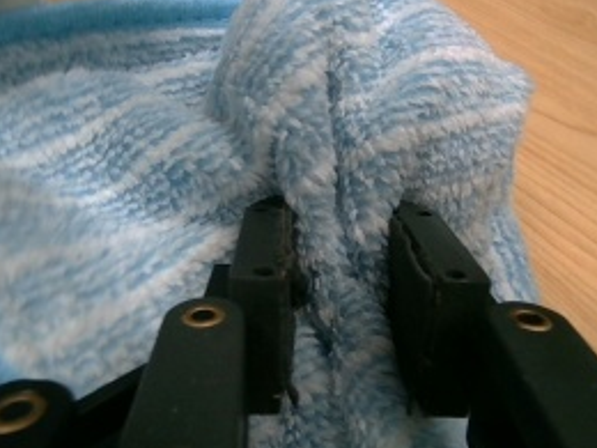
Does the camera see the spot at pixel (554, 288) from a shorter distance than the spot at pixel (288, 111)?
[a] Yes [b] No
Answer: b
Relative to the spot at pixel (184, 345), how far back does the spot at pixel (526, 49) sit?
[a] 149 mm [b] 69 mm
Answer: a
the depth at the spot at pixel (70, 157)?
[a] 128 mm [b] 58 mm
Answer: a
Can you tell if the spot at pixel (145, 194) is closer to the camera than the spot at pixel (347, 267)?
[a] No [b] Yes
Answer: a
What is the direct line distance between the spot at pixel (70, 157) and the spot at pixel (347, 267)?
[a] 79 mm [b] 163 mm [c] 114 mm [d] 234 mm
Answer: a
